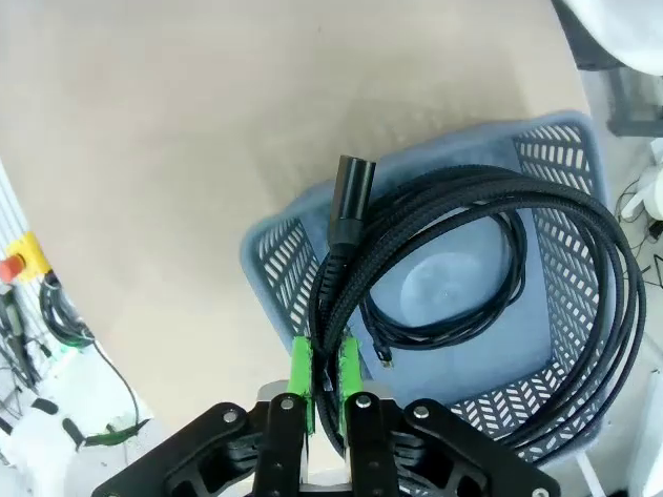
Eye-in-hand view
<question>Is the spot at 506,280 located more distant from the camera compared to the spot at 411,462? Return a boolean.</question>
<answer>true</answer>
<question>Between the spot at 376,376 and the spot at 209,120, which is at greater depth? Reply in plain English.</question>
<answer>Ranking the spot at 376,376 and the spot at 209,120 by depth, the farther comes out as the spot at 376,376.</answer>
<question>Can you tell how far the spot at 137,90 is from the camera? Reply in plain English.</question>
<answer>The camera sees the spot at 137,90 at a depth of 29.7 cm.</answer>
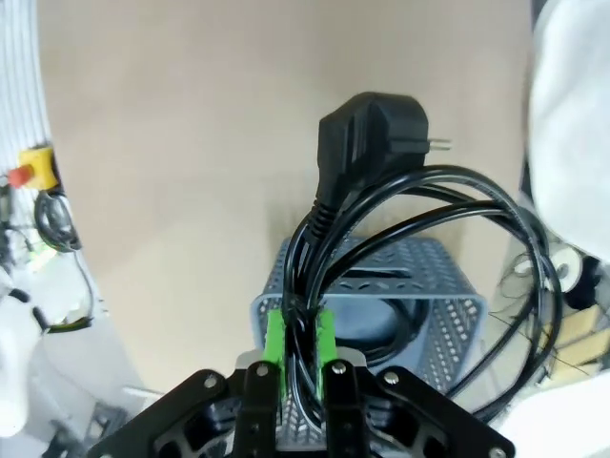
<question>Is the spot at 136,117 located more distant from the camera compared to the spot at 434,26? Return a boolean.</question>
<answer>true</answer>
<question>Between the spot at 30,240 and the spot at 277,25, which is at greater depth? Reply in plain English.</question>
<answer>Ranking the spot at 30,240 and the spot at 277,25 by depth, the farther comes out as the spot at 30,240.</answer>
<question>Can you tell how far the spot at 434,251 is from the camera? Reply in plain English.</question>
<answer>The camera sees the spot at 434,251 at a depth of 36.3 cm.</answer>
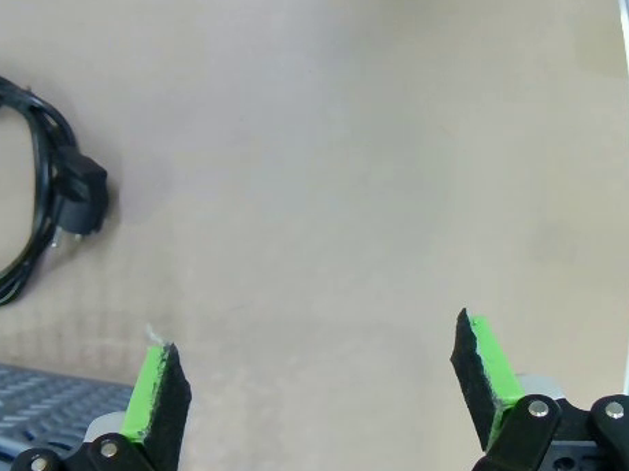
<question>Can you tell how far the spot at 500,41 is from the camera? Reply in plain English.</question>
<answer>The camera sees the spot at 500,41 at a depth of 28.1 cm.</answer>
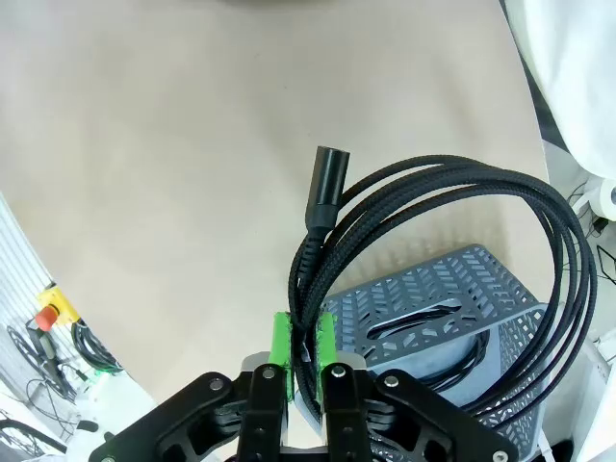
<question>Can you tell how far the spot at 363,351 is from the camera? Reply in plain English.</question>
<answer>The camera sees the spot at 363,351 at a depth of 26.3 cm.</answer>
